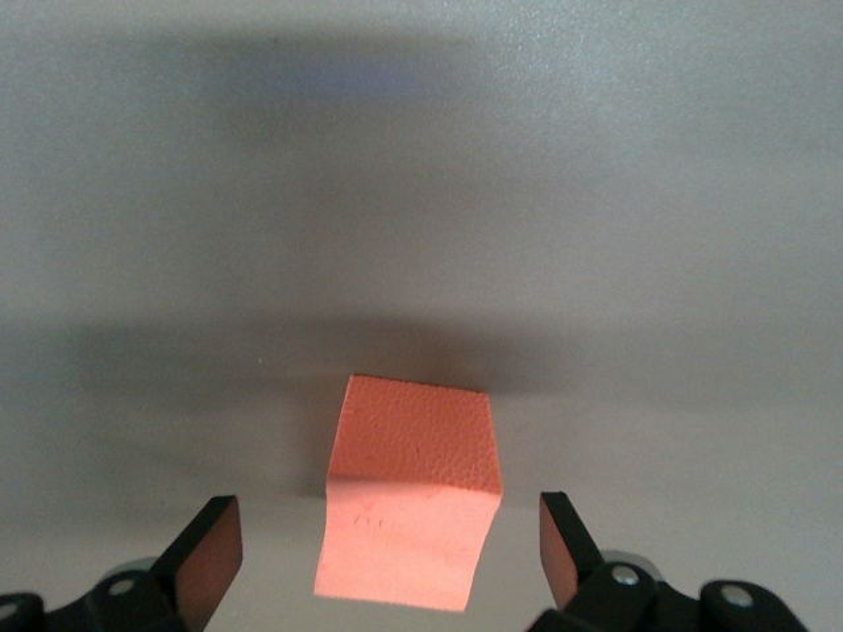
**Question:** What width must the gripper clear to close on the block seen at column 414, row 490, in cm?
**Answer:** 5.6 centimeters wide.

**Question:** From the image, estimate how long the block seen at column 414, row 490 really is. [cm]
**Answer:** Probably 8.4 centimeters.

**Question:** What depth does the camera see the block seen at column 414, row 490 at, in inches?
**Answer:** The block seen at column 414, row 490 sits about 6.5 inches away.

